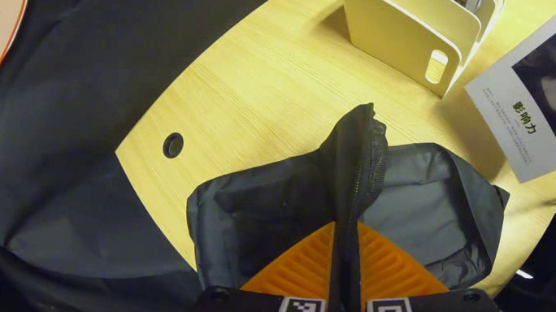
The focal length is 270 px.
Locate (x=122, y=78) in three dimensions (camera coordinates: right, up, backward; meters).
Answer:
(-0.329, 0.160, -0.442)

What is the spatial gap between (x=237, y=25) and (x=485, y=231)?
0.684 m

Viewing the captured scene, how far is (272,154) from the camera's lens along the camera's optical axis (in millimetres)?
437

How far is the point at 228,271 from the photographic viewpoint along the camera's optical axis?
33.8 centimetres

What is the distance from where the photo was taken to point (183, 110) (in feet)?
1.753

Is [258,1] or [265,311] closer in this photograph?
[265,311]

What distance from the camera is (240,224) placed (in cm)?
36.4

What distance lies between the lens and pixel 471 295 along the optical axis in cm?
5.8

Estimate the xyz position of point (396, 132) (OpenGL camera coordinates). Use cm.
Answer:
(18.5, 3.9, -37.7)

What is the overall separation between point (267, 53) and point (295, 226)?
1.267 feet

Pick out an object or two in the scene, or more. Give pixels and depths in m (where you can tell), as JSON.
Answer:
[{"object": "bag", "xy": [352, 186]}, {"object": "shelf", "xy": [408, 32], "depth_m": 0.285}, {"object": "table", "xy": [258, 73], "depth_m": 0.496}]

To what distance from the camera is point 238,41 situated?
0.538 meters

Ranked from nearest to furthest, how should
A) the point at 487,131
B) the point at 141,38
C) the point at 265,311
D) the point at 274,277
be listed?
the point at 265,311, the point at 274,277, the point at 487,131, the point at 141,38

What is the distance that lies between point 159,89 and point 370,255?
58.8 centimetres

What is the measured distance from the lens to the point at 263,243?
0.349 metres

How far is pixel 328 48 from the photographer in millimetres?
460

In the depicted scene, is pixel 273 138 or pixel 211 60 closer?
pixel 273 138

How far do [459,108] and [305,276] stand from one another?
410mm
